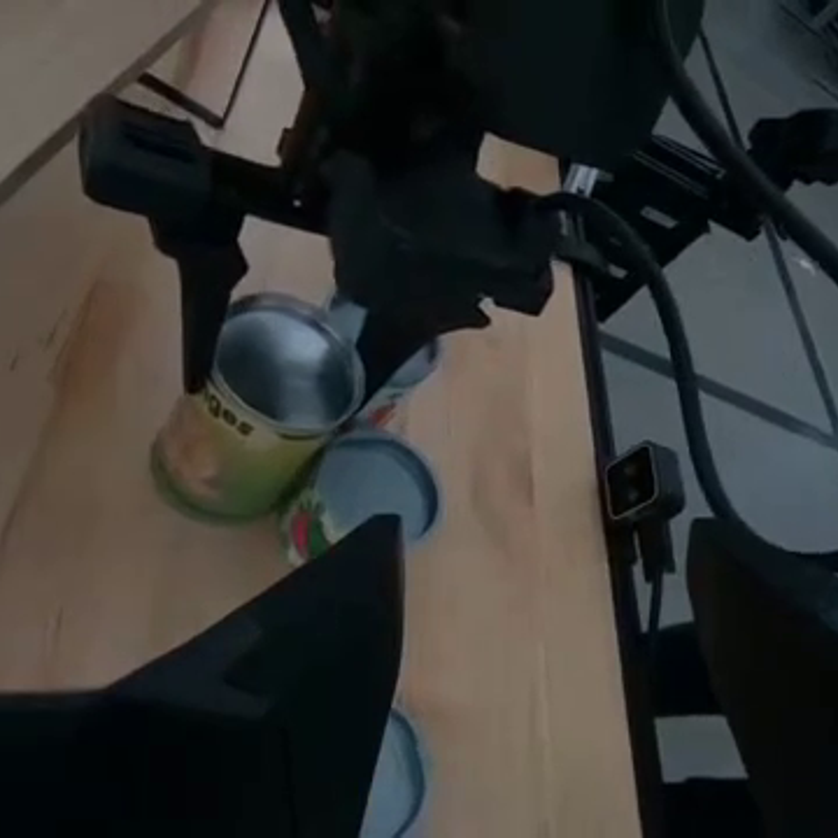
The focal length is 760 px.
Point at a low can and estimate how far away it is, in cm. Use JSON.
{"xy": [243, 434], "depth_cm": 30.6}
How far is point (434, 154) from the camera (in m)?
0.24
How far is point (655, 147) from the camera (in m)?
0.81
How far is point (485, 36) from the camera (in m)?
0.18
